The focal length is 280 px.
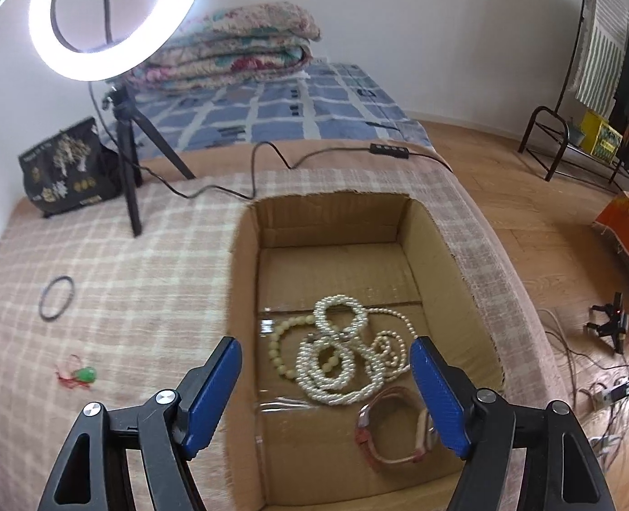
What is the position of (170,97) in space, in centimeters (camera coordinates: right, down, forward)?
(-54.7, -60.0, 82.5)

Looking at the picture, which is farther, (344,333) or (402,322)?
(402,322)

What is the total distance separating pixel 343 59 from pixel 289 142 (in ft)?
3.740

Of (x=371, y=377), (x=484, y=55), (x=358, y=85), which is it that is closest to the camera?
(x=371, y=377)

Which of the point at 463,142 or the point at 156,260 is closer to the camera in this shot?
the point at 156,260

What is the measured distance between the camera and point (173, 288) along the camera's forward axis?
0.857 feet

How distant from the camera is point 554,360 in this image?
21.4cm

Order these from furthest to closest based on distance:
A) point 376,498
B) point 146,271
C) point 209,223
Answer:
1. point 209,223
2. point 146,271
3. point 376,498

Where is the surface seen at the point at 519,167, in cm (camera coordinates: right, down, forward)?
(112.6, -50.4, 117.9)

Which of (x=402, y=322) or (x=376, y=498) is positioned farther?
(x=402, y=322)

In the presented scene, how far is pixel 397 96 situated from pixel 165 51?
1230 mm

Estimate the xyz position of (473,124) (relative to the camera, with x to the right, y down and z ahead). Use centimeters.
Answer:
(102.2, -86.5, 145.2)

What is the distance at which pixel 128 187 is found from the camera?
300 millimetres

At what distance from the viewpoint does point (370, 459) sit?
0.510 ft

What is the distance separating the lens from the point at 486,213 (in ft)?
2.888

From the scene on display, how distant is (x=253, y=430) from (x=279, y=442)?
21 mm

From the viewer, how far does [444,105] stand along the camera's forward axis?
1.378m

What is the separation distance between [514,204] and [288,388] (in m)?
1.183

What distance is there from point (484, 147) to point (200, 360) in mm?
1669

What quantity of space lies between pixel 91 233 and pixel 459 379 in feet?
1.518

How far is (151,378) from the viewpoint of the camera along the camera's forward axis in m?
0.197

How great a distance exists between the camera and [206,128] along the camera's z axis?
0.578m

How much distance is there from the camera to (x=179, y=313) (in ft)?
0.794
